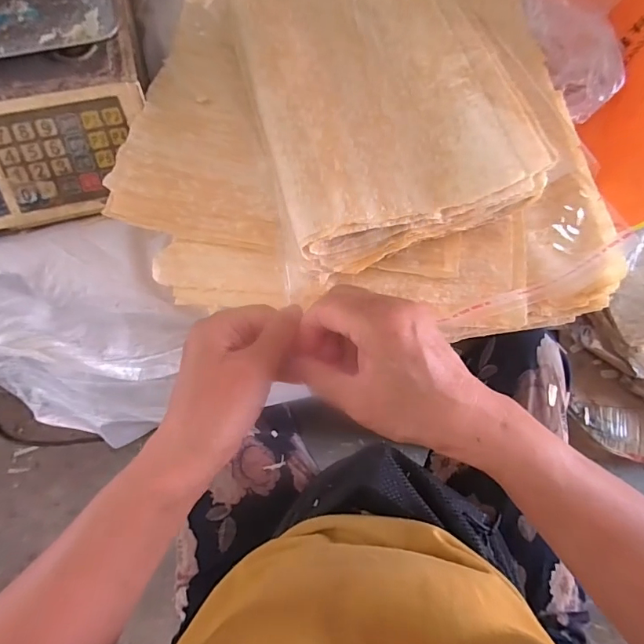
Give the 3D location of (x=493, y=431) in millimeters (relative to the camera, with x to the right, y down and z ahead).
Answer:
(86, 54, 218)

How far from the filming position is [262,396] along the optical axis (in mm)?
246

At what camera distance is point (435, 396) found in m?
0.217

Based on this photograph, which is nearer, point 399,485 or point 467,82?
point 467,82

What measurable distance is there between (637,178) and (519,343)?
0.205m

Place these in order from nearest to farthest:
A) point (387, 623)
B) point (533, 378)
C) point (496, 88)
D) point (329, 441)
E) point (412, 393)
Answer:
point (412, 393), point (387, 623), point (496, 88), point (533, 378), point (329, 441)

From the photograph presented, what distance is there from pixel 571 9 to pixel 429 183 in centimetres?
25.4

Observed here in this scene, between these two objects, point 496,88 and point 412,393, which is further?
point 496,88

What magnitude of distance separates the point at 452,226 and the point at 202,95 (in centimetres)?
25.0

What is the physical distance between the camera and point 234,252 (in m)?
0.351

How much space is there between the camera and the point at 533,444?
223 mm

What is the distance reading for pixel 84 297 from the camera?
15.37 inches

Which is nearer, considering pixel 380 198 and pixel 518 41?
pixel 380 198

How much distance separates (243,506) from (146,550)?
23.6cm

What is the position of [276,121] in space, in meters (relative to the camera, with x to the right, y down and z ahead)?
(-0.035, -0.154, 0.331)

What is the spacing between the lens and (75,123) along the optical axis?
1.201 ft

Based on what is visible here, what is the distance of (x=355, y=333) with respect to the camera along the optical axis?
230 mm

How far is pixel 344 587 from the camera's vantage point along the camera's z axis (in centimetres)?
30.4

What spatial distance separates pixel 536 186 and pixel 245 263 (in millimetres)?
224

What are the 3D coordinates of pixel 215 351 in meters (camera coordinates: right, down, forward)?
(-0.058, 0.015, 0.242)

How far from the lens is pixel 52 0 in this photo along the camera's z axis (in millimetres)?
360

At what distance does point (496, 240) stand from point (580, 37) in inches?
8.72

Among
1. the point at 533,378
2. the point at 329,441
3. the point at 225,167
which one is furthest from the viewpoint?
the point at 329,441
